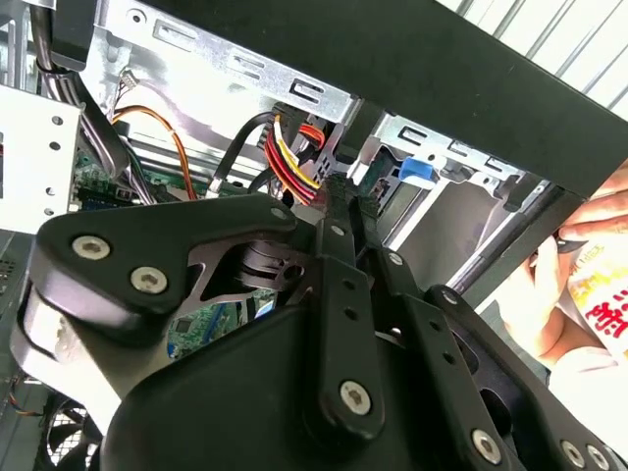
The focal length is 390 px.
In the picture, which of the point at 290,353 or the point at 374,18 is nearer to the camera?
the point at 290,353

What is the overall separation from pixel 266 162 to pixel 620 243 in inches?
22.77

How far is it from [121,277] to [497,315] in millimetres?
597

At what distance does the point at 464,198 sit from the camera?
249mm

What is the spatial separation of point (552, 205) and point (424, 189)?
6.1cm

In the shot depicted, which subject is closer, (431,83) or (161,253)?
(161,253)

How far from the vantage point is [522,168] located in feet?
0.552

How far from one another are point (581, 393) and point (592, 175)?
62.2cm

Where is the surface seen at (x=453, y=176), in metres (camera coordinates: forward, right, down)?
(0.188, 0.068, -0.028)

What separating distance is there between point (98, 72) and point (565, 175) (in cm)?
24.5

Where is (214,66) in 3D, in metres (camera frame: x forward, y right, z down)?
(0.122, -0.031, -0.053)

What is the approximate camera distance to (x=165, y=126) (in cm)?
28.1

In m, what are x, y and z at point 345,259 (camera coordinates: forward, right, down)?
(0.108, 0.009, 0.007)

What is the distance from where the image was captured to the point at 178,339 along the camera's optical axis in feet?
1.455

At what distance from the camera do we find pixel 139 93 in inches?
11.11

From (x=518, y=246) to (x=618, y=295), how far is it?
53.2 centimetres

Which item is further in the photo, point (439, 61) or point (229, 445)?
point (439, 61)

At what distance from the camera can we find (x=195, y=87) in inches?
11.32

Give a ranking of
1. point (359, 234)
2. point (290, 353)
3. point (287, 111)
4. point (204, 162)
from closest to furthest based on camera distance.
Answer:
point (290, 353)
point (359, 234)
point (287, 111)
point (204, 162)

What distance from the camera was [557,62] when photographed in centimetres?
32.9

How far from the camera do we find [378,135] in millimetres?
150

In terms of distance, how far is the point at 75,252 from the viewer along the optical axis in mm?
67

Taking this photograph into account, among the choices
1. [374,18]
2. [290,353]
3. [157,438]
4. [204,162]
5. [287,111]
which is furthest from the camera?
[204,162]
